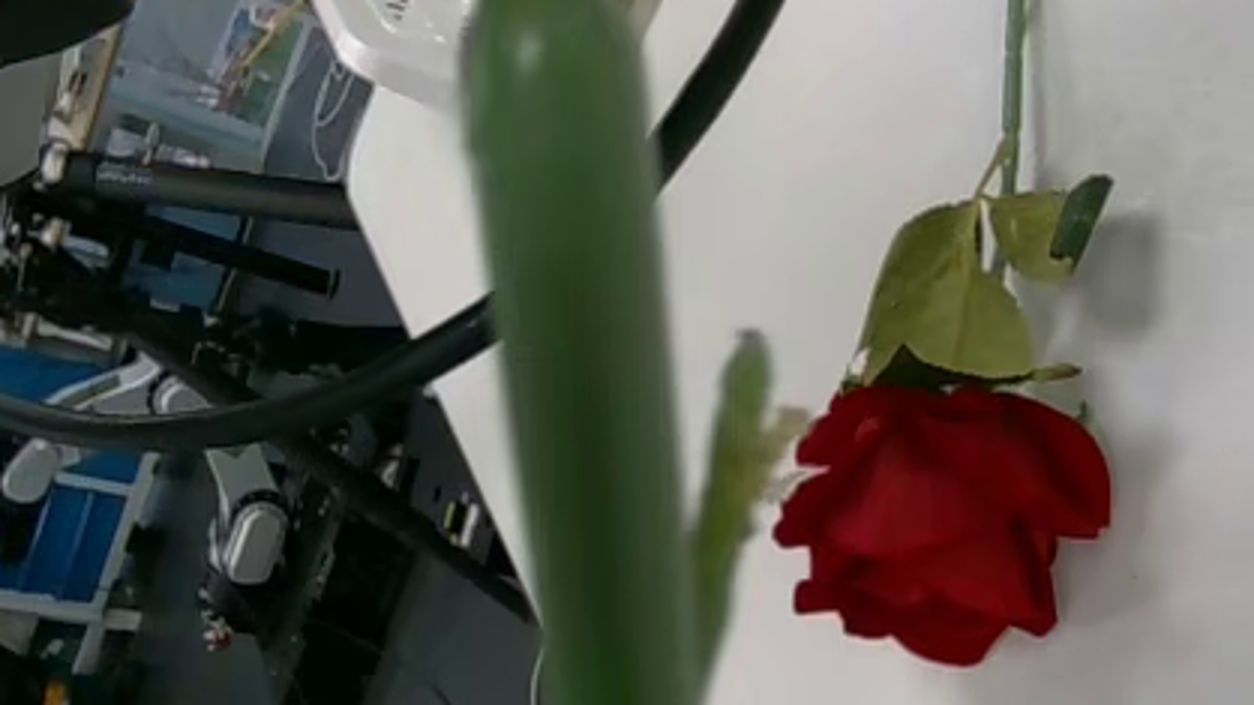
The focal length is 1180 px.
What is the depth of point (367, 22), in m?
0.638
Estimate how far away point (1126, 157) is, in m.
0.322
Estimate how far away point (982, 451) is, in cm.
28.7
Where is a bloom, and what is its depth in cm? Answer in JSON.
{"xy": [937, 526], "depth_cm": 28.1}
